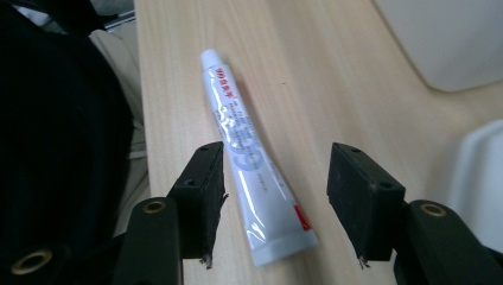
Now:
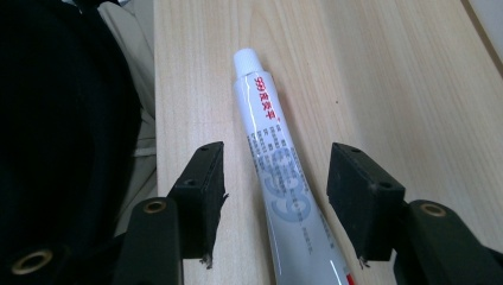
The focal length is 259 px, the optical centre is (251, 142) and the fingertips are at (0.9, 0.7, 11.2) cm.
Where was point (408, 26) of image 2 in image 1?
[334, 22]
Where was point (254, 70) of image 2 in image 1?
[216, 63]
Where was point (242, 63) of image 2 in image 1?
[207, 59]
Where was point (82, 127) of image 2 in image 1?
[82, 134]
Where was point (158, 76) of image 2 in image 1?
[143, 81]
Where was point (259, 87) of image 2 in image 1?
[220, 76]
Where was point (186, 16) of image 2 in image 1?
[164, 31]
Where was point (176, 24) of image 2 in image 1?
[155, 38]
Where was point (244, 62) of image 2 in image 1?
[209, 58]
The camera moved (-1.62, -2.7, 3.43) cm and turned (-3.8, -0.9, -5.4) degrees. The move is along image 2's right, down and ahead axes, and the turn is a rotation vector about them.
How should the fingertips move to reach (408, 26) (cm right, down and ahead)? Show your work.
Match in image 1: (334, 22)
Lens distortion: small
Without the rotation = (334, 22) rotated by (3.8, 0.9, 5.4) degrees = (354, 9)
Shift in x = 354 - 408 = -54 px
Pixels from centre = 354 - 251 = 103 px
Depth = (focal length · move right - pixels from centre · move ahead) / shift = (259 · (-1.62) - 103 · 3.43) / (-54) = (-419.58 - 353.29) / (-54) = -772.87 / (-54) = 14.3 cm
Right of the camera ≈ 8.8 cm
Down from the camera ≈ -6.5 cm
From the fingertips = (right, down, depth) - fingertips = (8.8, -6.5, 14.3) - (0.9, 0.7, 11.2) = (7.9, -7.2, 3.1) cm
Between the fingers? no
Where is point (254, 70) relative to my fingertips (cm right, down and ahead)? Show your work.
Match in image 1: (216, 63)
Lens distortion: small
Without the rotation = (216, 63) rotated by (3.8, 0.9, 5.4) degrees = (228, 41)
Shift in y = 41 - 70 = -29 px
Pixels from centre = 41 - 142 = -101 px
Depth = (focal length · move down - pixels from centre · move ahead) / shift = (259 · (-2.7) - (-101) · 3.43) / (-29) = (-699.3 - (-346.43)) / (-29) = -352.87 / (-29) = 12.2 cm
Right of the camera = (x - centre x) · depth / focal length = (254 - 251) · 12.2 / 259 = 0.1 cm
Down from the camera = (y - centre y) · depth / focal length = (70 - 142) · 12.2 / 259 = -3.4 cm
From the fingertips = (right, down, depth) - fingertips = (0.1, -3.4, 12.2) - (0.9, 0.7, 11.2) = (-0.8, -4.1, 1.0) cm
Between the fingers? no
